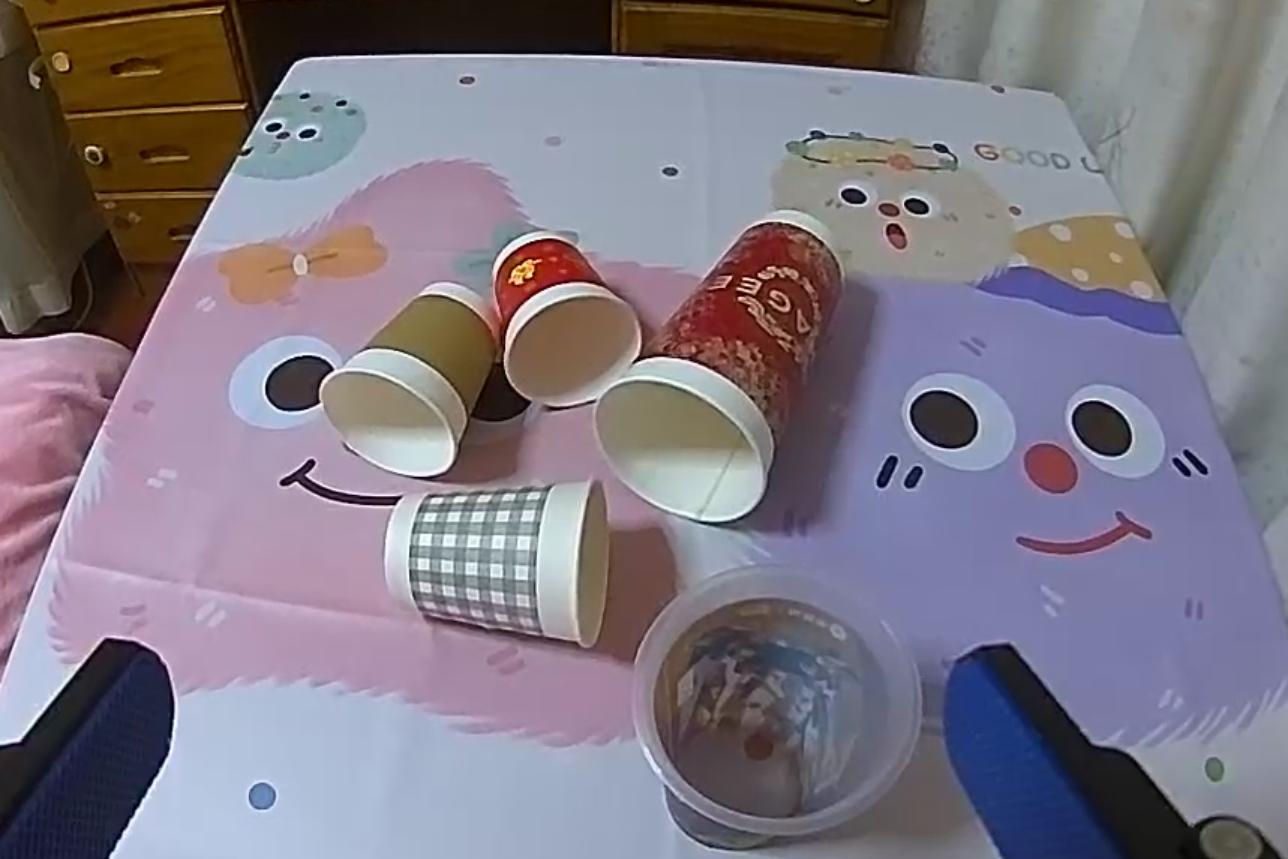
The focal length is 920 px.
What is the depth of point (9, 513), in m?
0.70
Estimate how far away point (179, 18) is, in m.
1.41
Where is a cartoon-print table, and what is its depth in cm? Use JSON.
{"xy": [440, 769], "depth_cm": 47.6}
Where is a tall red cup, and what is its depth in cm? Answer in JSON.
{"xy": [724, 372], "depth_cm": 49.8}
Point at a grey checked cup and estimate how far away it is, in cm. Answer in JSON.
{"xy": [500, 567], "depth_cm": 45.7}
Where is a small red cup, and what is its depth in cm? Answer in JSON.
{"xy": [560, 320], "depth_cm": 54.6}
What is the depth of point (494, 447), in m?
0.58
